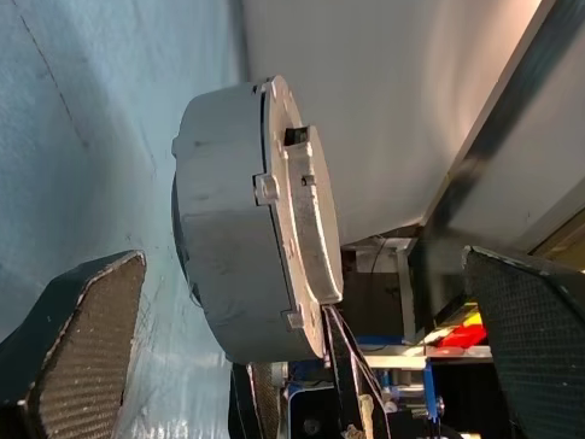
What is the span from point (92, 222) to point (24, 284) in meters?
0.049

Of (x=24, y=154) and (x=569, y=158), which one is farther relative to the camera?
(x=569, y=158)

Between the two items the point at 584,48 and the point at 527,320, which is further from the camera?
the point at 584,48

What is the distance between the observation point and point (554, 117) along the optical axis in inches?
23.71

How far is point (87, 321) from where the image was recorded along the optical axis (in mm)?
74

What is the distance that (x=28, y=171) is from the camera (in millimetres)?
127

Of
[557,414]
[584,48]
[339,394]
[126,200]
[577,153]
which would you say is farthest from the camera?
[577,153]

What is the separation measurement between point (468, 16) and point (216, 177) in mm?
644

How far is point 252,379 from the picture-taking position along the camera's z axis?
0.551ft

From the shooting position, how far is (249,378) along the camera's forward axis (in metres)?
0.167

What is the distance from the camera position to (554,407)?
0.249 ft

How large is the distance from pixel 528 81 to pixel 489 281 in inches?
24.36

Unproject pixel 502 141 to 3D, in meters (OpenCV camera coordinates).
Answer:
(0.316, -0.118, 0.732)

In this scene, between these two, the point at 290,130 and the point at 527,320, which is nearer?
the point at 527,320

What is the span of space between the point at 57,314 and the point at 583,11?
0.597 meters

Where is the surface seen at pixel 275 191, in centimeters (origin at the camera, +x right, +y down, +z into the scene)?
(-0.4, -0.6, 10.0)

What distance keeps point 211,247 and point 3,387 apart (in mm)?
51

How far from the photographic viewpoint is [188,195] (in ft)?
0.342

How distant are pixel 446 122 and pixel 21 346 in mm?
868

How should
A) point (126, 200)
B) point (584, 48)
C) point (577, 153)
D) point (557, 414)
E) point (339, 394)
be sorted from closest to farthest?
point (557, 414), point (339, 394), point (126, 200), point (584, 48), point (577, 153)

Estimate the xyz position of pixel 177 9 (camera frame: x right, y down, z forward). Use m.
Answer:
(-0.075, -0.139, 0.307)

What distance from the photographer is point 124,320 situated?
94 millimetres

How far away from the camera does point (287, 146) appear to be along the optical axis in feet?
0.389
